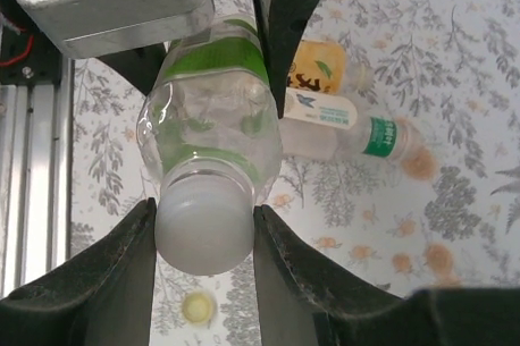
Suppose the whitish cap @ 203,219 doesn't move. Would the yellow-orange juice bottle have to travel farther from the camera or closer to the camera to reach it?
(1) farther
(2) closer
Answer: 2
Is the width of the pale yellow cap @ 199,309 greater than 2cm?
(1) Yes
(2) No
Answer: 1
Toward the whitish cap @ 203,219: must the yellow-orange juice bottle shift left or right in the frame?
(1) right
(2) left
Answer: 2
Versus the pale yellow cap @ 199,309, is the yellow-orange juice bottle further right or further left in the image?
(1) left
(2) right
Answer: 2
